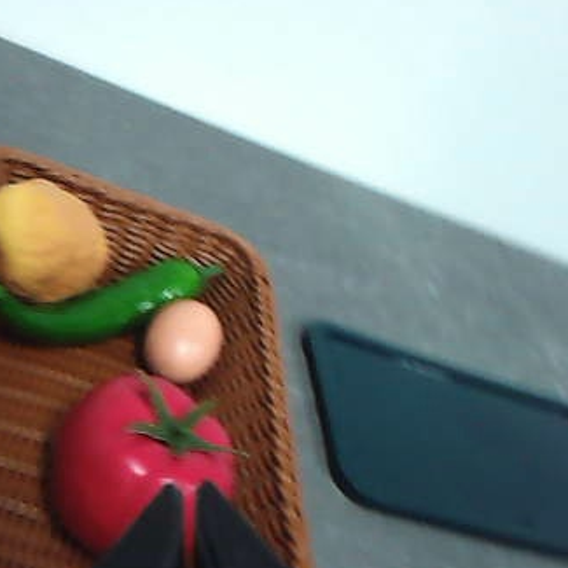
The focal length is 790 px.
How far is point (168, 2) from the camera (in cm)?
71.6
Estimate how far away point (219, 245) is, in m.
0.51
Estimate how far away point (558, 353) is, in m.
0.76
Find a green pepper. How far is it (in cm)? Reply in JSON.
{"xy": [103, 313], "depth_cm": 44.6}
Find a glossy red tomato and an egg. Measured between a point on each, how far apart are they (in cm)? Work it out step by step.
Glossy red tomato: pixel (112, 467), depth ≈ 32.2 cm
Egg: pixel (186, 331), depth ≈ 44.5 cm
Gap in the image plane ≈ 6.0 cm
Depth gap = 44.5 - 32.2 = 12.3 cm
Total distance = √(gap in the image plane² + depth gap²) = √(6.0² + 12.3²) = 13.7 cm
